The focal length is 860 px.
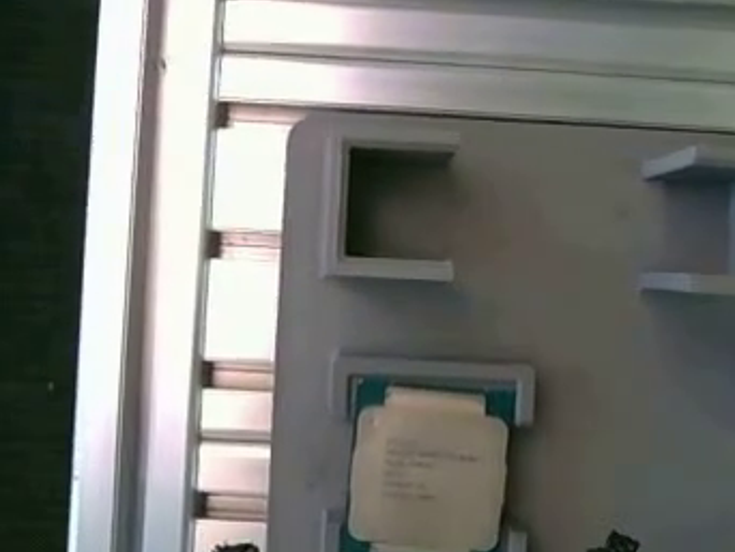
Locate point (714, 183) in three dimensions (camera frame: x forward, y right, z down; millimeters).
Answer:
(251, 103, -28)

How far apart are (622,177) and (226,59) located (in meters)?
0.126

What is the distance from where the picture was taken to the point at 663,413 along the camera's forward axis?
0.848 ft

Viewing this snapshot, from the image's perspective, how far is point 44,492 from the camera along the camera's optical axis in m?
1.087

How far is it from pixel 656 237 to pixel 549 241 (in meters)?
0.033

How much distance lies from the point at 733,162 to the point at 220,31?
6.05 inches

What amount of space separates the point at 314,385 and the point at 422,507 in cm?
4.7

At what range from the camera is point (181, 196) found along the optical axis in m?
0.261

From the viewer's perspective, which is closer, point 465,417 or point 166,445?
point 465,417

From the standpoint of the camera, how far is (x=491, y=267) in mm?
257

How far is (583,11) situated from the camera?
0.260m

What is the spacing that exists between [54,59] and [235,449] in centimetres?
94.3

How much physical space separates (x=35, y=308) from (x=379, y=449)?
93.9cm

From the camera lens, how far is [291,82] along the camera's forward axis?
26.0cm

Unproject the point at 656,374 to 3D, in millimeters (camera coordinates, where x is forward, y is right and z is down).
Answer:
(258, 87, 30)

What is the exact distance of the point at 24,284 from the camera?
1.079m

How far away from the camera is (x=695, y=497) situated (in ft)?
0.852

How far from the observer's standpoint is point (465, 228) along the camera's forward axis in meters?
0.256

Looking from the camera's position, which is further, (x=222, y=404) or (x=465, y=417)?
(x=222, y=404)

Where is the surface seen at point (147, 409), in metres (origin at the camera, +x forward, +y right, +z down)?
(0.264, -0.068, 0.041)
